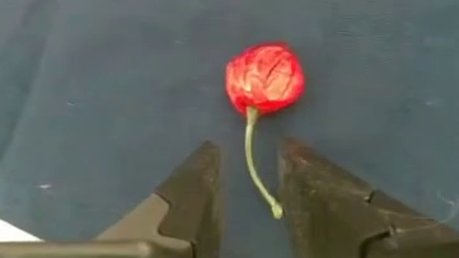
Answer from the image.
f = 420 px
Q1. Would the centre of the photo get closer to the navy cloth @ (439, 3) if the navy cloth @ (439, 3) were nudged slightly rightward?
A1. no

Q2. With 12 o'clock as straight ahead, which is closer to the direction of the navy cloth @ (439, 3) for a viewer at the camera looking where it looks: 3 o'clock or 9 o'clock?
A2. 3 o'clock

